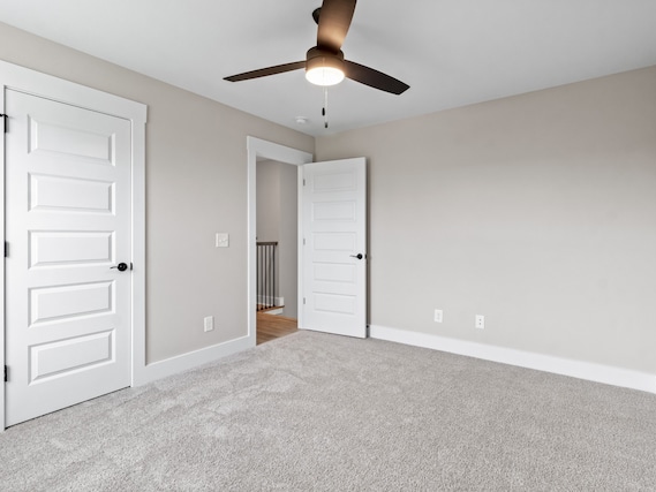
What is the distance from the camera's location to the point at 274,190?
6402 mm

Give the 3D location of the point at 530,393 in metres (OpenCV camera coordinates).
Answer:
(1.53, 1.11, 2.75)

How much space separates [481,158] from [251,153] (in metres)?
2.32

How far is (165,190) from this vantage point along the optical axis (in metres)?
3.10

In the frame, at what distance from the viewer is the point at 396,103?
3553 mm

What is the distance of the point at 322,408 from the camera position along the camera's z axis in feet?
8.21

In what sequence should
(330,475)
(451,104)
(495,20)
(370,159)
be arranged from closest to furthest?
(330,475), (495,20), (451,104), (370,159)

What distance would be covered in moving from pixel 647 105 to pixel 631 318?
1.66m

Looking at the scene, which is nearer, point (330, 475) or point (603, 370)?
point (330, 475)

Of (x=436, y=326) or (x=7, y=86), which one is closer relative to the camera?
(x=7, y=86)

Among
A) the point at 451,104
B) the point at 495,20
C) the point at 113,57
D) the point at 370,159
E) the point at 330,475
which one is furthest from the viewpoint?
the point at 370,159

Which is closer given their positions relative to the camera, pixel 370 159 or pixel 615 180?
pixel 615 180

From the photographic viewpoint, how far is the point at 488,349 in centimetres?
353

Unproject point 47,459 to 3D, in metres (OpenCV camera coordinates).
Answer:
(-1.48, 1.13, 1.94)

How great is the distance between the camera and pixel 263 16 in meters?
2.17

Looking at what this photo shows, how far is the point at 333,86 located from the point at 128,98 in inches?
64.7

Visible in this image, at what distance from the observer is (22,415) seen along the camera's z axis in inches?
91.4

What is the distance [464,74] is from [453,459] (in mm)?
2740

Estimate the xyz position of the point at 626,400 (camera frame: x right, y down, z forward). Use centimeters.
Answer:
(216, 112, 263)

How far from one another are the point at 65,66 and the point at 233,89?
121 cm

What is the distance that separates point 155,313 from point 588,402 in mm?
3377

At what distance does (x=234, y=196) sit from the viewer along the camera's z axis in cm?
368

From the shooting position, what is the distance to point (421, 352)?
3.73 m
